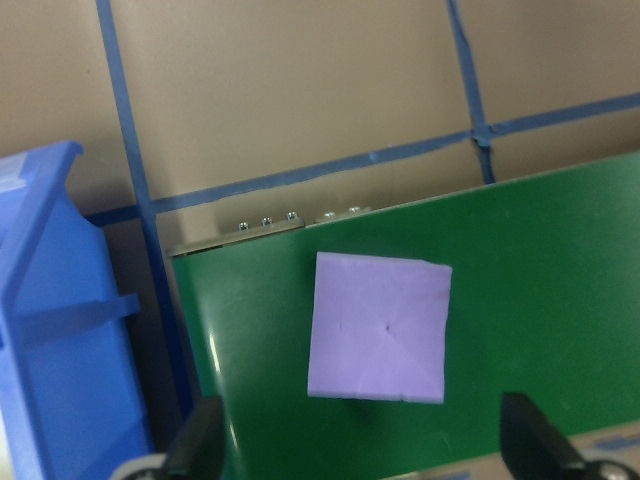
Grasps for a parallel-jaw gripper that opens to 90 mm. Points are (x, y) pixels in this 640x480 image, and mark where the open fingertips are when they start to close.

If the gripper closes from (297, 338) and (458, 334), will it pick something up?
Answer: Yes

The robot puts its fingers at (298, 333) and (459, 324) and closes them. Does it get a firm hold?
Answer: Yes

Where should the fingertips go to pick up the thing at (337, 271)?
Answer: [[296, 321], [460, 333]]

